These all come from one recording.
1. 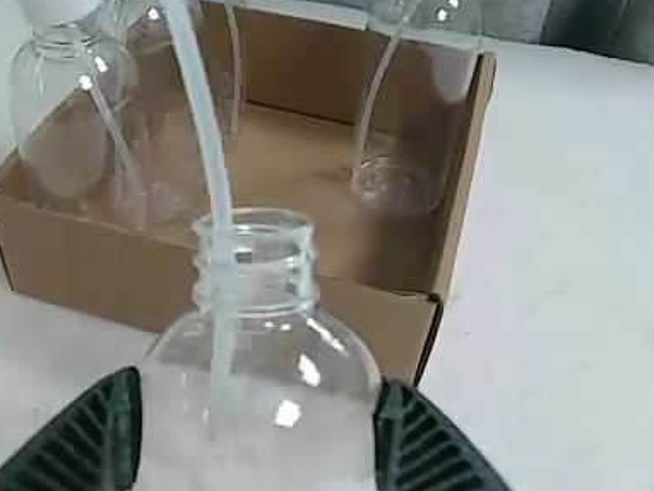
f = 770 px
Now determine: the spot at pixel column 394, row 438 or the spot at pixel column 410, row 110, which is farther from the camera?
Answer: the spot at pixel column 410, row 110
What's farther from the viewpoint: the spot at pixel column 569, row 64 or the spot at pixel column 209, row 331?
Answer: the spot at pixel column 569, row 64
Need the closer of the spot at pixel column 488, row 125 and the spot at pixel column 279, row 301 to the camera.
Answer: the spot at pixel column 279, row 301
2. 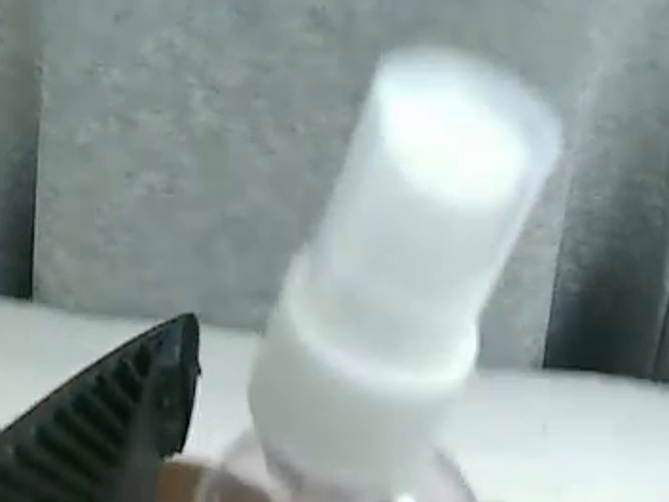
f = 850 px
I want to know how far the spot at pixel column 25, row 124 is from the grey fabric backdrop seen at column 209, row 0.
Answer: 3.6 inches
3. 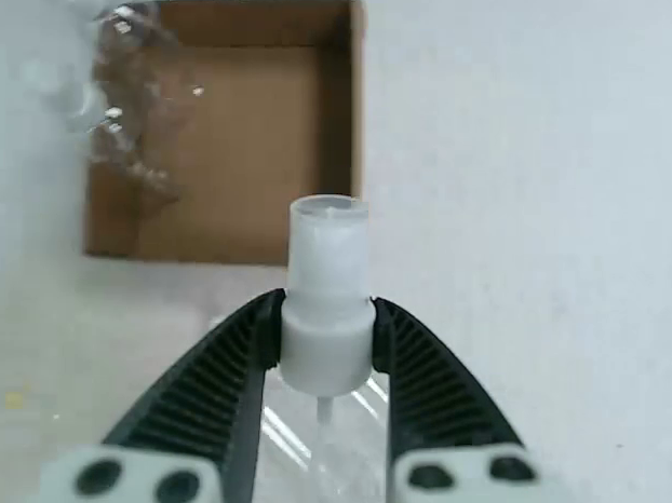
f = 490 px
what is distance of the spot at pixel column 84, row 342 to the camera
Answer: 12.6 inches
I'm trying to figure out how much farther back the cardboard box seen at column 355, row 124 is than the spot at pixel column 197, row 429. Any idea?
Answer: 7.6 inches
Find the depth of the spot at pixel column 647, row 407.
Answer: 11.5 inches
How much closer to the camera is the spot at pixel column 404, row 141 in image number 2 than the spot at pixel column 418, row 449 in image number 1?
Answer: 1.4 inches
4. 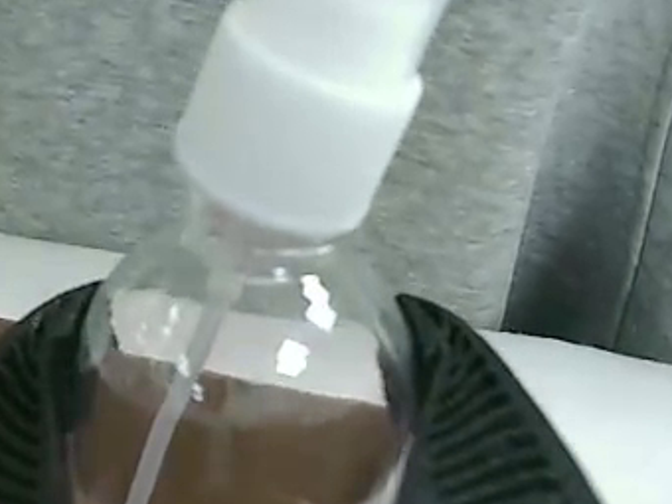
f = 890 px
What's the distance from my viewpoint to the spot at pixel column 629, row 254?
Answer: 11.6 inches
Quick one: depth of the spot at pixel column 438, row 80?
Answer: 9.8 inches
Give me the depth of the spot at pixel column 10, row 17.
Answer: 10.3 inches
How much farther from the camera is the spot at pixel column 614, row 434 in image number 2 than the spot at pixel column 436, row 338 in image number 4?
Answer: 6.2 inches
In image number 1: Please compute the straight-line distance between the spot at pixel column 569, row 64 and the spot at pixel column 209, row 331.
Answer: 14.7 inches
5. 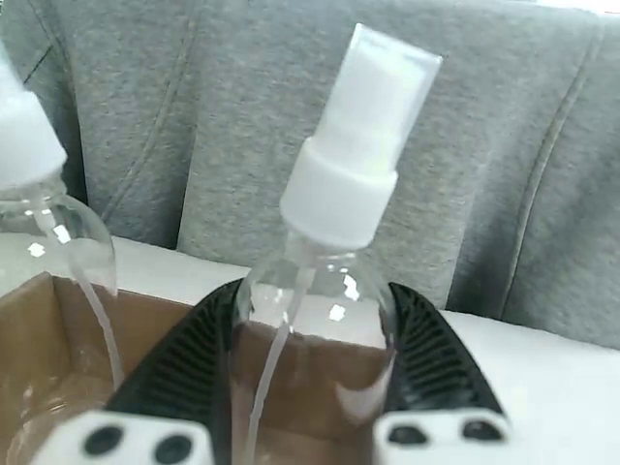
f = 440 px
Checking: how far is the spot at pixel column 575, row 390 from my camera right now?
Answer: 9.5 inches
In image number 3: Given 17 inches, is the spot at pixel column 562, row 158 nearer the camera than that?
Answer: yes
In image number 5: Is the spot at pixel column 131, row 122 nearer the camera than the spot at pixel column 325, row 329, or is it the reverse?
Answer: the spot at pixel column 325, row 329
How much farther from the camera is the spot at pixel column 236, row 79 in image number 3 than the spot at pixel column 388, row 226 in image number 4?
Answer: 2.4 inches
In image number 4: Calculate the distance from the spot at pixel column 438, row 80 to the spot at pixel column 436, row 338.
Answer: 5.6 inches
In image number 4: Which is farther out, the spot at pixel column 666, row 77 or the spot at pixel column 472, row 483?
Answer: the spot at pixel column 666, row 77
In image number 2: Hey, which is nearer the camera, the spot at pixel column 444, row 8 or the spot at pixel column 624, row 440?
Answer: the spot at pixel column 444, row 8
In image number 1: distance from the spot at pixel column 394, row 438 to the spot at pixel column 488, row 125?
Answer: 12.0 inches
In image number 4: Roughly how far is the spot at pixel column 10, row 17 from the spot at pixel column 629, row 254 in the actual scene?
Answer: 8.2 inches
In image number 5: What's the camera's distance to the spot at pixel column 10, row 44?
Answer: 11.9 inches
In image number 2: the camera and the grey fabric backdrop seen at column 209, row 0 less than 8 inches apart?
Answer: no
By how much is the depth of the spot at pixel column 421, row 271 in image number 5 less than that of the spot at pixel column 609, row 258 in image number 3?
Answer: 1.7 inches
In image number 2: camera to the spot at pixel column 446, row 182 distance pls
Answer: 3.0 inches
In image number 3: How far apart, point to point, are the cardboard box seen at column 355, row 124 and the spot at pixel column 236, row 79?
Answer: 4.1 inches
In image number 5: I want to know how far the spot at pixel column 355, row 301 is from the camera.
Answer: 4.3 inches
